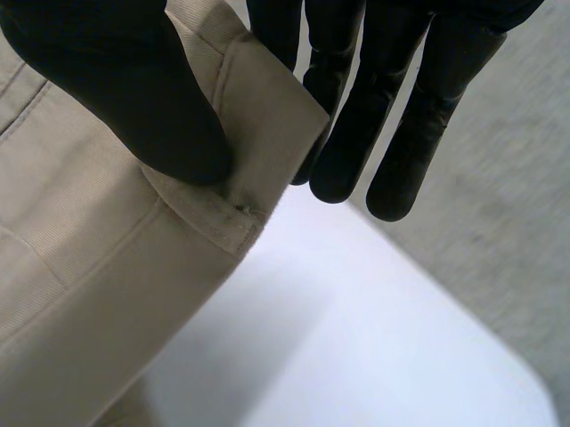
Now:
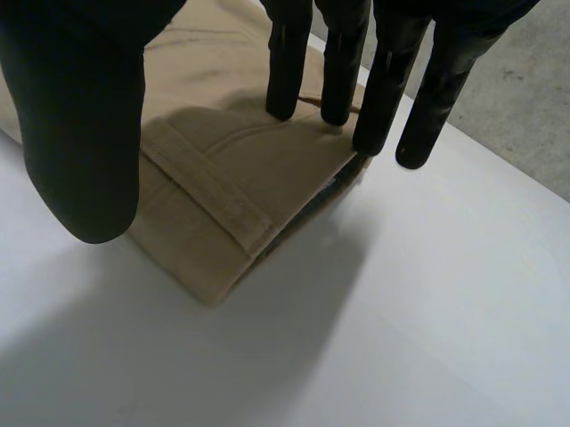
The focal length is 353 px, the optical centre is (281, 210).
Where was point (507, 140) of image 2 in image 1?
[474, 297]
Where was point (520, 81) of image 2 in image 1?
[488, 247]
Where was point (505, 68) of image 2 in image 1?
[475, 232]
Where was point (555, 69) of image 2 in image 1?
[519, 244]
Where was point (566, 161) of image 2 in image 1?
[528, 328]
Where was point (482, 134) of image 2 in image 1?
[451, 286]
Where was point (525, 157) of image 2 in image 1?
[491, 316]
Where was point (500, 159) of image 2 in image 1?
[465, 316]
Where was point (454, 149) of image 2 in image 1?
[418, 308]
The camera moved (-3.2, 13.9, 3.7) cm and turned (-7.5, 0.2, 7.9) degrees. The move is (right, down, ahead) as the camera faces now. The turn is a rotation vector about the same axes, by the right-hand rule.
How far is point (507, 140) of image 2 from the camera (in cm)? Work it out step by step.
In image 1: (474, 297)
Lens distortion: small
Without the rotation = (474, 297) rotated by (7.5, -0.2, -7.9) degrees = (476, 223)
Shift in y = 223 − 140 = 83 px
Pixels from centre = 223 − 210 = 13 px
Depth = (focal length × move down − pixels from centre × move ahead) ÷ shift = (353 × 13.9 − 13 × 3.7) ÷ 83 = (4906.7 − 48.1) ÷ 83 = 4858.6 ÷ 83 = 58.5 cm
